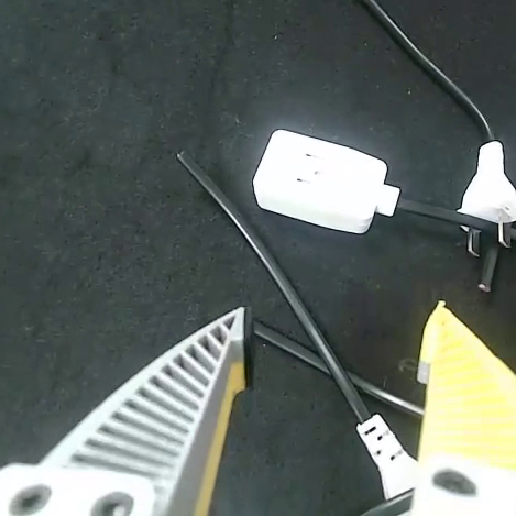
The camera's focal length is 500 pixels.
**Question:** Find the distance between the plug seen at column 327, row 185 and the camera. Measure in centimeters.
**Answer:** approximately 19.6 cm

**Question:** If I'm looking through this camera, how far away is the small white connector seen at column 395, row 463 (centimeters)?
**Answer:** approximately 16.6 cm

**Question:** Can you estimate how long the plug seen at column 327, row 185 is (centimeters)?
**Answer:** approximately 5.6 cm

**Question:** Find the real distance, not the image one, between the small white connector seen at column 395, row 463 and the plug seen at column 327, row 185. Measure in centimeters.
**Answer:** approximately 10.2 cm

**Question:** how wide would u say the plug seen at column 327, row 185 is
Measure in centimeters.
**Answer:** approximately 3.3 cm

